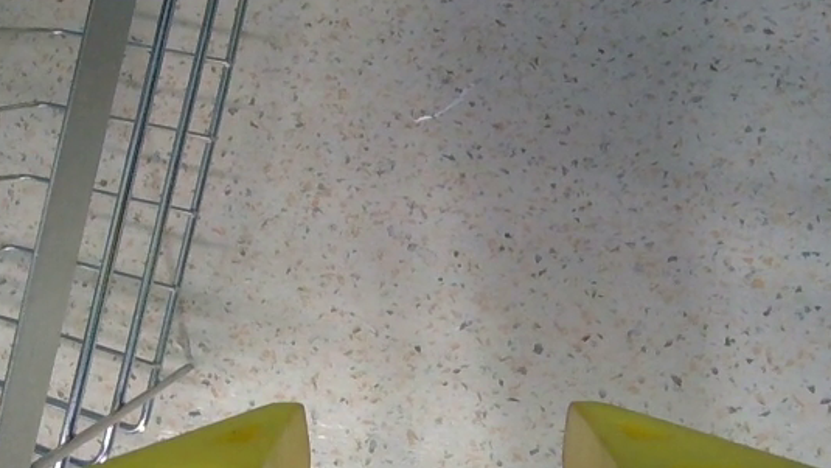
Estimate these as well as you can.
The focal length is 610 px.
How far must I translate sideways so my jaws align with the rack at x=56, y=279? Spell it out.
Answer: ten centimetres to the left
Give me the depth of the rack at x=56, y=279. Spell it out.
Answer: fifteen centimetres
